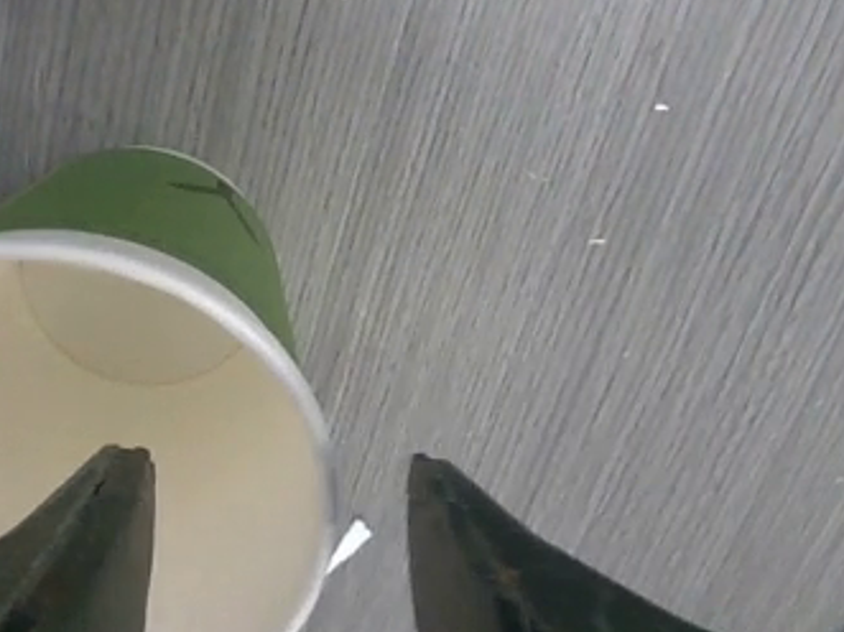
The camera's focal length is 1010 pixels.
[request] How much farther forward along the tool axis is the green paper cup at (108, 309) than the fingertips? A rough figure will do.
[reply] 9 centimetres along the approach axis.
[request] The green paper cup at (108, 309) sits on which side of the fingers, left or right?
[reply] Left, I think.
